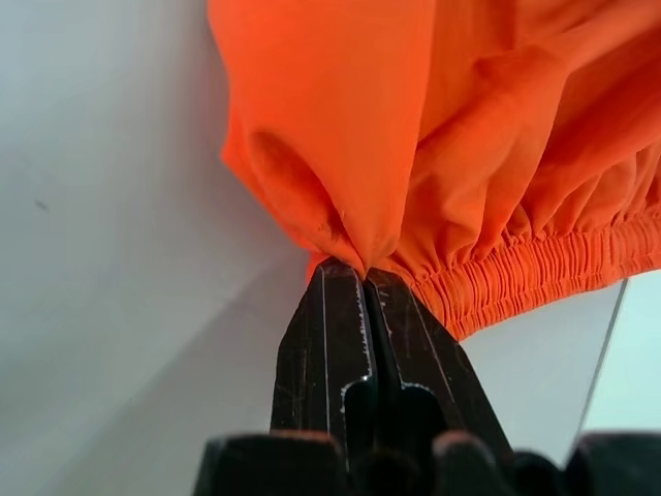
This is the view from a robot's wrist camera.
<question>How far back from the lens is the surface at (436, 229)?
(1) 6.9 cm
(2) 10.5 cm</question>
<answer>(2) 10.5 cm</answer>
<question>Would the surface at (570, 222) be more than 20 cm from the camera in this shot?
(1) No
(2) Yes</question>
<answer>(1) No</answer>
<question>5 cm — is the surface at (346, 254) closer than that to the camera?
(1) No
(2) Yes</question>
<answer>(1) No</answer>
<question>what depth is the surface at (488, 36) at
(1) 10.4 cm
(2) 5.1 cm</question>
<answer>(1) 10.4 cm</answer>
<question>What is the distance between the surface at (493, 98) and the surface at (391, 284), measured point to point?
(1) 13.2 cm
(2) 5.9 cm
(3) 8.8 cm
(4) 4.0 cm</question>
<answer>(2) 5.9 cm</answer>
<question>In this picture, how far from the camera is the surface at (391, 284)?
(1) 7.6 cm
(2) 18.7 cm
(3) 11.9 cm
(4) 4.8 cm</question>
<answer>(1) 7.6 cm</answer>
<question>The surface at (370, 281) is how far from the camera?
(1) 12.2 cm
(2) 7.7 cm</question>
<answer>(2) 7.7 cm</answer>
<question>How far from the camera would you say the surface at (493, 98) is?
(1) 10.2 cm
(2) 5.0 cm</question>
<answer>(1) 10.2 cm</answer>
